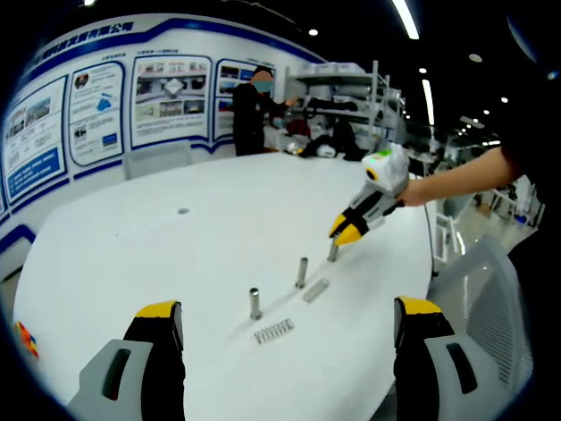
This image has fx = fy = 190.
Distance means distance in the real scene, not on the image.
How much is the distance from the point at (368, 213) to the point at (384, 191)?
Answer:
About 4.8 centimeters
camera to the point at (153, 159) distance pls
Answer:
About 85.1 centimeters
Who's farther from the camera here, the point at (307, 96) or the point at (368, 213)?
Answer:
The point at (307, 96)
The point at (368, 241) — depth?
Answer:
About 41.6 centimeters
What's the camera depth reading for the point at (225, 122)?
Answer:
About 217.5 centimeters
Measure how much further back the point at (288, 180) is relative to the point at (384, 191).
Answer:
About 51.4 centimeters
